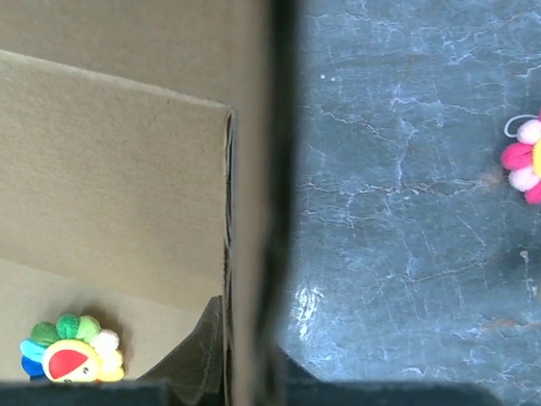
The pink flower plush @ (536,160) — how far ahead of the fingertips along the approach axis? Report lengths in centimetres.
13
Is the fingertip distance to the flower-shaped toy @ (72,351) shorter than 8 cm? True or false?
false
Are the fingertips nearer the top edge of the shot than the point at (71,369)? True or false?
true
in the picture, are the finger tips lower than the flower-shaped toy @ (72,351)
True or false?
false
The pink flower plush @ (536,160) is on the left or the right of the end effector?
right
